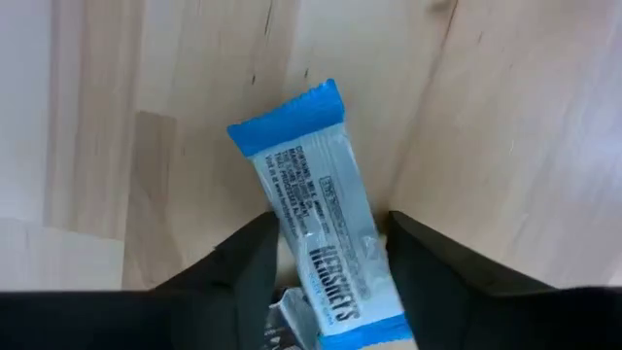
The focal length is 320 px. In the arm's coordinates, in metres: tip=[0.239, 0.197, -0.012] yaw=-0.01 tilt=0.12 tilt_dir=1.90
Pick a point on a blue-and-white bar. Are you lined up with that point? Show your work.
Blue-and-white bar: at (321, 233)
Going straight down, the gripper lands at: (339, 227)
Offset right in the image: about -0.006 m
Offset up in the image: about 0.005 m
Image right, in the arm's axes = (cos(yaw), sin(yaw)) = (cos(-0.01), sin(-0.01)) = (1.000, -0.010)
Image up, in the arm's axes = (-sin(yaw), cos(yaw)) = (0.010, 1.000)
Move = offset right * image right + offset up * image up = -0.006 * (1.000, -0.010) + 0.005 * (0.010, 1.000) = (-0.006, 0.005) m
Goal = tip + move = (0.239, 0.197) + (-0.006, 0.005) = (0.233, 0.202) m
Length of the move = sqrt((-0.006)^2 + 0.005^2) = 0.008 m
Lined up (within 0.02 m)? 0.008 < 0.02, so yes
